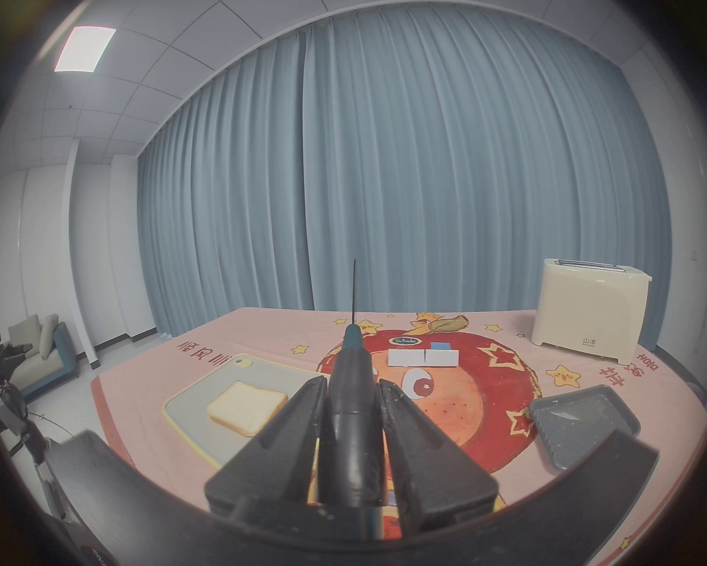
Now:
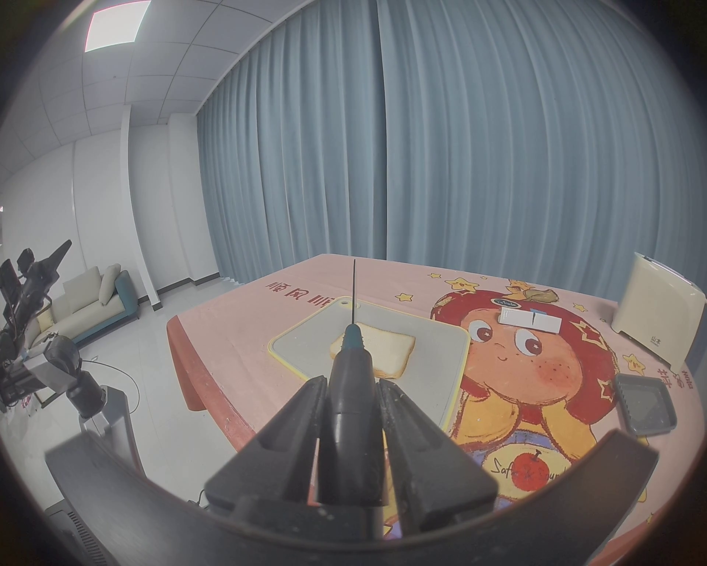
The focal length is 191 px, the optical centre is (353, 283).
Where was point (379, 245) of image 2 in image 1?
[305, 290]
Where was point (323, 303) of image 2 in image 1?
[221, 362]
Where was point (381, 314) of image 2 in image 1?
[268, 370]
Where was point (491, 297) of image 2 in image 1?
[390, 336]
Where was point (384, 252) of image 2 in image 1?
[310, 296]
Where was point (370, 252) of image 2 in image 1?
[298, 297]
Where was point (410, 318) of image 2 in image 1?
[295, 372]
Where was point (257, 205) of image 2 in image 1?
[189, 256]
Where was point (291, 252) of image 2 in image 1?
[223, 304]
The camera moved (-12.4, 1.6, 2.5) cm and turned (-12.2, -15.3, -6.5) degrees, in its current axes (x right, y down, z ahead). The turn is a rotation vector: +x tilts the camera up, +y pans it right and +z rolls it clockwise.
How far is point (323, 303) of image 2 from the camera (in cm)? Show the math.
Match in image 1: (221, 362)
Lens distortion: too large to triangulate
Depth by eye ≈ 39.0 cm
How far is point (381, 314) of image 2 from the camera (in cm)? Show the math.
Match in image 1: (268, 370)
Lens distortion: too large to triangulate
Depth by eye ≈ 33.5 cm
